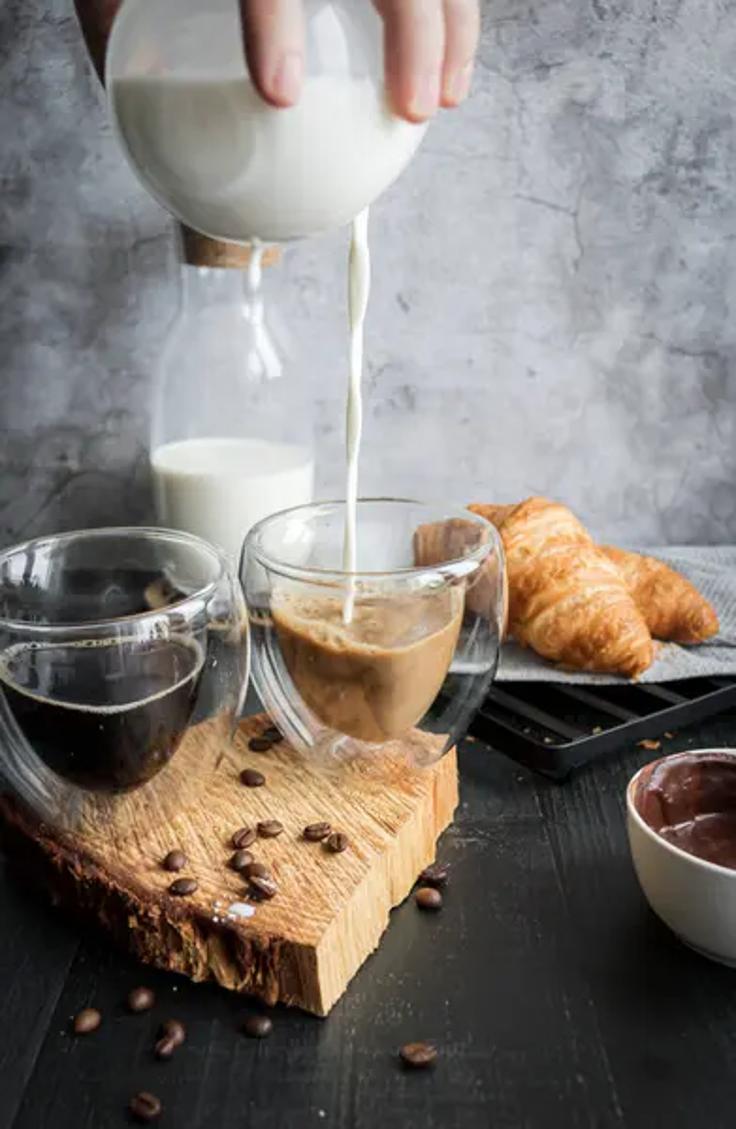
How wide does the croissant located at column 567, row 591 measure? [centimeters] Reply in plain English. Probably around 5.9 cm.
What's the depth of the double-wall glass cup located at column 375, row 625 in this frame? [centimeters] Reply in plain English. It's 71.8 cm away.
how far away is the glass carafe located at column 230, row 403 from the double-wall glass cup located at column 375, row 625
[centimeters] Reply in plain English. 24.0 cm or so.
